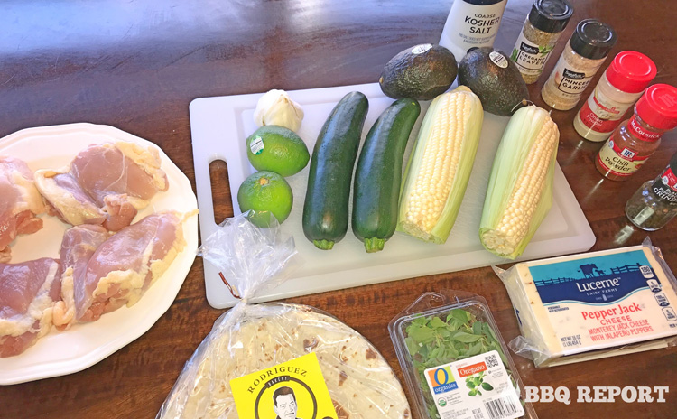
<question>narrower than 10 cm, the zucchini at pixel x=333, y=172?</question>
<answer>yes</answer>
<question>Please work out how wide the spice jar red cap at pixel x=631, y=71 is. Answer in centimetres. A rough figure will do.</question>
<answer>about 5 cm</answer>
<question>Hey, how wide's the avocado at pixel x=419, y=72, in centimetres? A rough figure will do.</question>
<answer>about 6 cm</answer>
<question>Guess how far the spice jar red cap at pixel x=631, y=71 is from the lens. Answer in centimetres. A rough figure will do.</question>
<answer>about 62 cm</answer>
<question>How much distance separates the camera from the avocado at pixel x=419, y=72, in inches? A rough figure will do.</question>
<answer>about 26 in</answer>
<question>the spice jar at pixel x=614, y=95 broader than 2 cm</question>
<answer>yes</answer>
